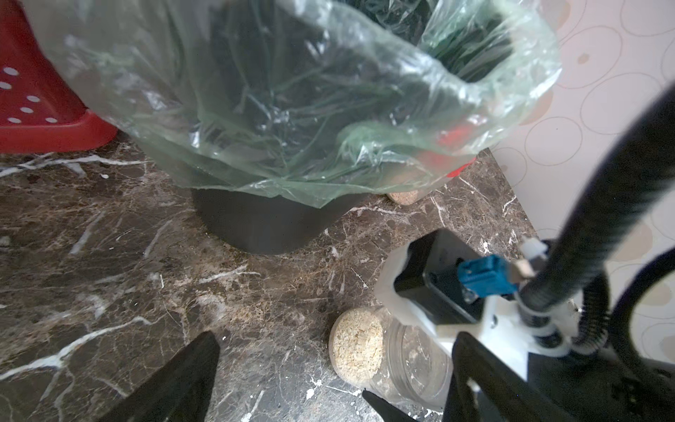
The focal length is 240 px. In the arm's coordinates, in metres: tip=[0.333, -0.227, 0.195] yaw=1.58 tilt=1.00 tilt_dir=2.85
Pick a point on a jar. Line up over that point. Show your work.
Jar: at (371, 364)
Where the gripper would land: (261, 340)
Error right in the image: about 0.121 m
Error up in the image: about -0.023 m
Image right, in the arm's axes = (cos(yaw), sin(yaw)) = (cos(1.58), sin(1.58)) = (-0.009, 1.000)
Image up, in the arm's axes = (-sin(yaw), cos(yaw)) = (-1.000, -0.009)
Move = error right * image right + error up * image up = 0.121 * (-0.009, 1.000) + (-0.023) * (-1.000, -0.009) = (0.022, 0.121) m
Target = tip + move = (0.333, -0.227) + (0.022, 0.121) = (0.355, -0.106) m
Length of the move = sqrt(0.022^2 + 0.121^2) = 0.123 m
Lined up already (within 0.02 m)? 0.123 >= 0.02, so no
